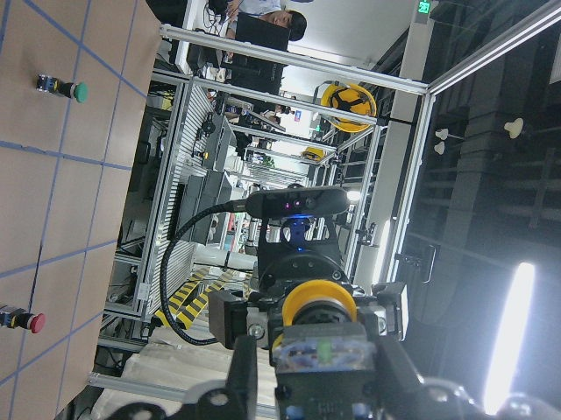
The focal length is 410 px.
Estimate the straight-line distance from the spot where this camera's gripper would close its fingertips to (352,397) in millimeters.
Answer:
31

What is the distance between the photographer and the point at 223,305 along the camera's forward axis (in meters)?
0.247

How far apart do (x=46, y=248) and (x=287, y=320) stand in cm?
85.9

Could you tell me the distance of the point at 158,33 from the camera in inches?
51.52

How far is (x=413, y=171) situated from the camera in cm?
137.2

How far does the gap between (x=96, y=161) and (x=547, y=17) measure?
3.533 feet

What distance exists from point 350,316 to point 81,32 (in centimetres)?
89.7

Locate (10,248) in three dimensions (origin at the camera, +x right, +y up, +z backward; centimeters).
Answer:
(-51.6, -7.1, -76.9)

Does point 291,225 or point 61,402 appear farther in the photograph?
point 61,402

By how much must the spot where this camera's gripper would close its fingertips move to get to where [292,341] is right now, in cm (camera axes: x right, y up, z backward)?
(-0.8, 0.0, -1.9)

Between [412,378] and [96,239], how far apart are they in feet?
3.897

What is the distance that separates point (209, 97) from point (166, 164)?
77.0 centimetres

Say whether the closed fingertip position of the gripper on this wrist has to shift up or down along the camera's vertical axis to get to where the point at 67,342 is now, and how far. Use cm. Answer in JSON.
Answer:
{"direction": "down", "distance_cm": 30.4}

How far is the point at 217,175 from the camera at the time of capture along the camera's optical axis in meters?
2.149

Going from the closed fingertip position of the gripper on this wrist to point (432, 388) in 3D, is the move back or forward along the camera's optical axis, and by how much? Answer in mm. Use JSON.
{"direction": "back", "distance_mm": 31}

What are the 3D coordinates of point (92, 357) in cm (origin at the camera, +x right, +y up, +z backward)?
(-62.7, -48.1, -133.6)

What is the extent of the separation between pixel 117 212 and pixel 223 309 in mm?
1154

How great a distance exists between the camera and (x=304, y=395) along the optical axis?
6.95 inches

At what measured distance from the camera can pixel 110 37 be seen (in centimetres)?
98.9

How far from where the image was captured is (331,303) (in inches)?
8.70

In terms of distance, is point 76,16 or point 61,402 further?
point 61,402

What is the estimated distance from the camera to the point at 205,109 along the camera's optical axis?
7.634ft

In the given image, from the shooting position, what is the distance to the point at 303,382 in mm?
175

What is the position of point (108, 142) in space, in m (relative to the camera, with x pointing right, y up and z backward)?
(-0.476, 0.190, -1.108)

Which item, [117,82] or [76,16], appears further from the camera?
[117,82]

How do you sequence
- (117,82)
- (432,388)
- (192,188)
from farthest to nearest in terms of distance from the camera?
(192,188) → (117,82) → (432,388)

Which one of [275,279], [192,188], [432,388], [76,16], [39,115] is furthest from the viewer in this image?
[192,188]
